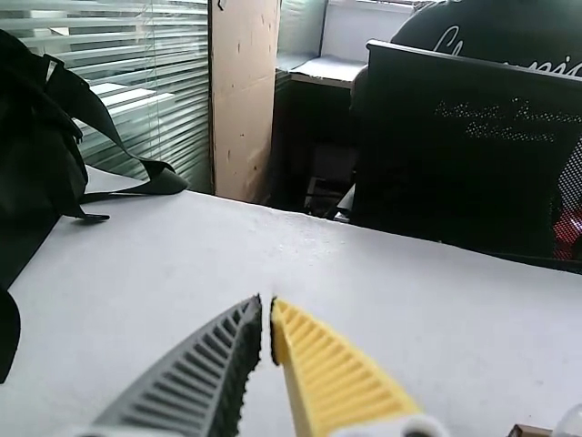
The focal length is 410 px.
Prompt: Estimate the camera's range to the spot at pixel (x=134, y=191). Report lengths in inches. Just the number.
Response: 19.7

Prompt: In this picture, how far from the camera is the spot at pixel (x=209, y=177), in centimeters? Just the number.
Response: 112.0

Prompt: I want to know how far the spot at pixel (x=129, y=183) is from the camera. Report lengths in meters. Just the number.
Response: 0.531

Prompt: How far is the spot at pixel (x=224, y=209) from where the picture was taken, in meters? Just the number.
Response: 0.504

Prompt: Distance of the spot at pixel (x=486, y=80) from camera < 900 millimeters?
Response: yes

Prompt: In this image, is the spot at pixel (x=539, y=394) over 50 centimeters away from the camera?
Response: no

